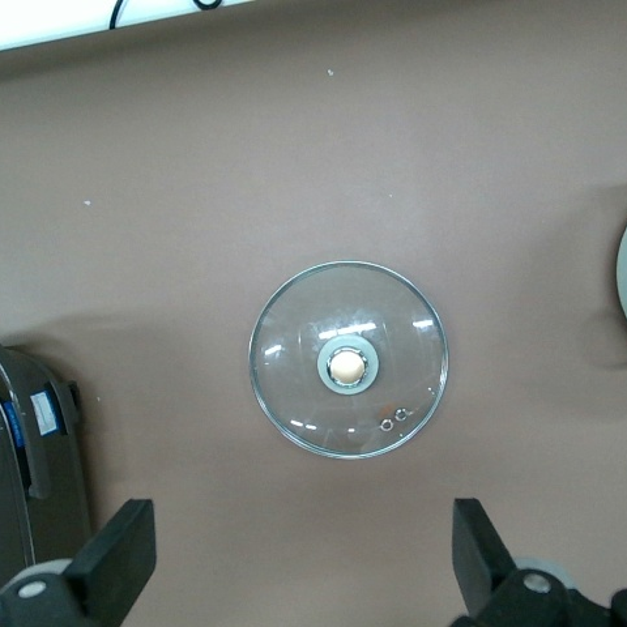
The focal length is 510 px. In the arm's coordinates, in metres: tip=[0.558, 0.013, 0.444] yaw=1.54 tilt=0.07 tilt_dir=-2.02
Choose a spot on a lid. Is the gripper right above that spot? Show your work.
Lid: pixel (349, 355)
Where the gripper would land: (351, 354)
Error right in the picture ≈ -0.002 m
Error up in the picture ≈ -0.002 m
Picture right, in the arm's axes = (cos(yaw), sin(yaw)) = (cos(1.54), sin(1.54)) = (0.031, 1.000)
Picture up, in the arm's axes = (-sin(yaw), cos(yaw)) = (-1.000, 0.031)
Move = error right × picture right + error up × picture up = -0.002 × (0.031, 1.000) + (-0.002) × (-1.000, 0.031) = (0.002, -0.002) m
New position = tip + move = (0.558, 0.013) + (0.002, -0.002) = (0.560, 0.011) m
Distance to move = √(0.002² + (-0.002)²) = 0.003 m
Lined up (within 0.02 m)? 0.003 < 0.02, so yes
